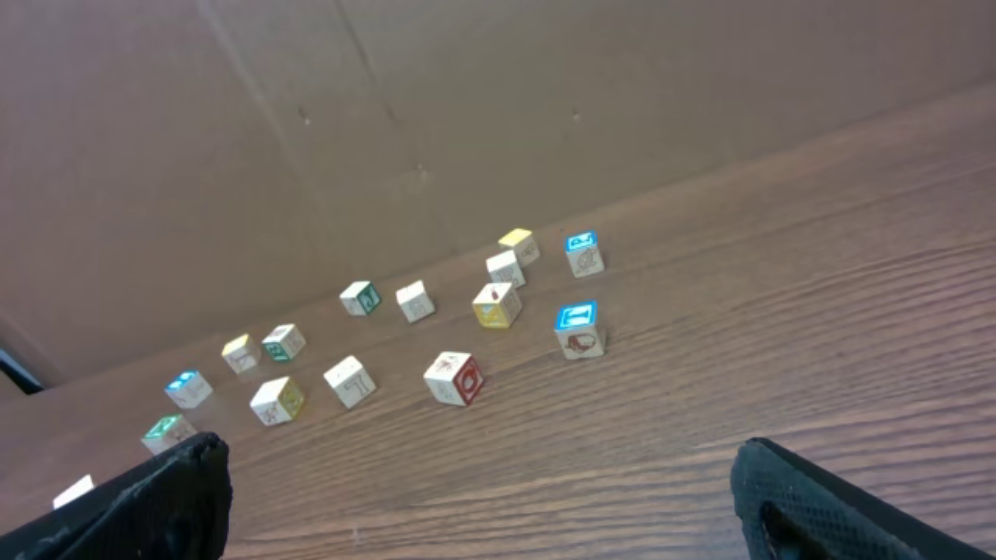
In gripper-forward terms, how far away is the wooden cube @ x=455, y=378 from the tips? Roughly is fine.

Close to 0.24 metres.

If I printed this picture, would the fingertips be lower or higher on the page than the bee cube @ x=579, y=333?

In the picture, the fingertips appear lower than the bee cube @ x=579, y=333.

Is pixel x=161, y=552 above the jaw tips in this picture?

No.

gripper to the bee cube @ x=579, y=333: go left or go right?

For the bee cube @ x=579, y=333, it's right.

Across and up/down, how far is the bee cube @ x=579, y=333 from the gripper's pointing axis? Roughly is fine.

Aligning the claw with the bee cube @ x=579, y=333 in gripper coordinates takes 0.06 metres to the right and 0.12 metres down.

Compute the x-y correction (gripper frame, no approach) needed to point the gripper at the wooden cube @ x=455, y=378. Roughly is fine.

It's 0.03 metres to the left and 0.15 metres down.

